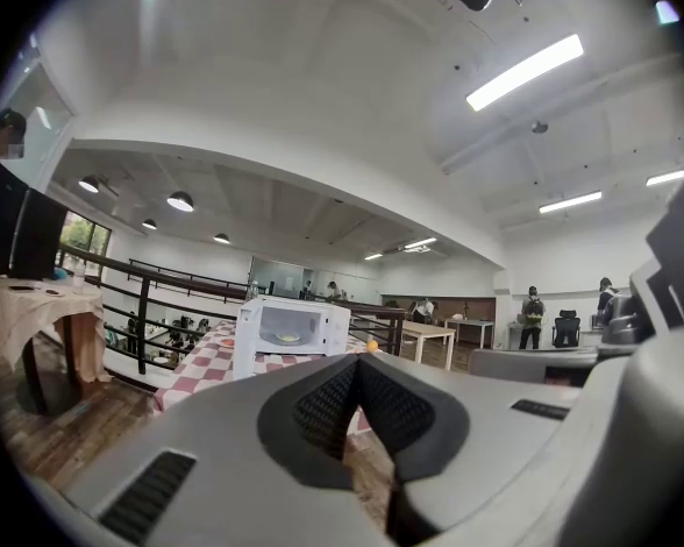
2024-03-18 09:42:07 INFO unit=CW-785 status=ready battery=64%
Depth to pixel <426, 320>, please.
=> Pixel <426, 320> sits about 4.13 m away.
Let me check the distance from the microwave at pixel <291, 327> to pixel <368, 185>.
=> I'd say 1.67 m.
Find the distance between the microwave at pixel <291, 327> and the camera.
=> Estimated at 0.92 m.
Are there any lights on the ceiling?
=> Yes, there are.
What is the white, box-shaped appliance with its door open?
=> A microwave
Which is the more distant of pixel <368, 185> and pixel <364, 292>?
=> Probably pixel <364, 292>.
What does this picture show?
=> A wide-angle view past a gripper's jaws of a large white-walled indoor space, with an open white appliance on a checkered tablecloth, dark railings, and several people in the background.
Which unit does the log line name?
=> CW-785
